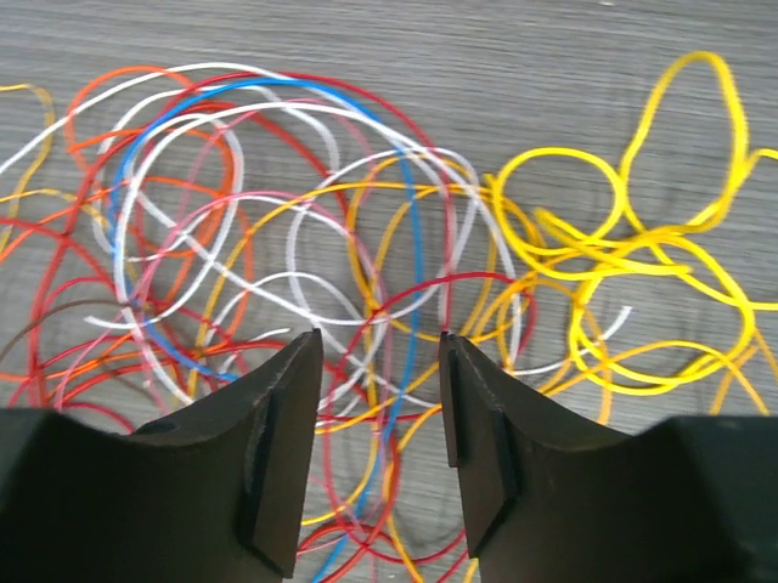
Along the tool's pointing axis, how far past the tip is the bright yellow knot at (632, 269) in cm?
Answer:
4.7 centimeters
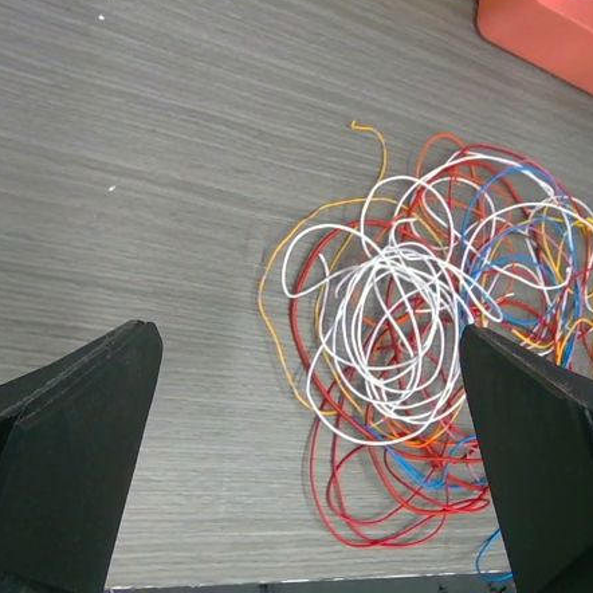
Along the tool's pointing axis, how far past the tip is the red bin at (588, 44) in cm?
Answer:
31.9 centimeters
